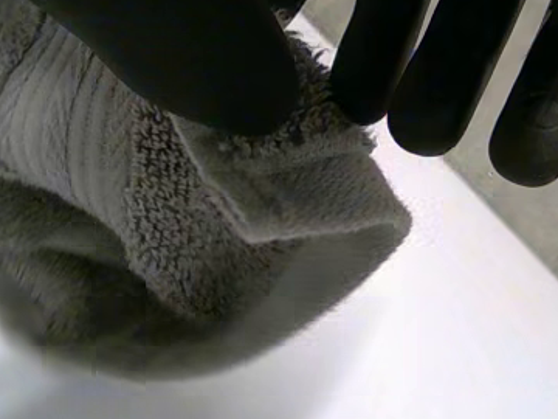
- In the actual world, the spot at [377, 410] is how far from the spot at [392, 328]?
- 0.068 metres
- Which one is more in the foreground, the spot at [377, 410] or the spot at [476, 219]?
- the spot at [377, 410]
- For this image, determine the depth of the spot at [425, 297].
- 0.423 metres
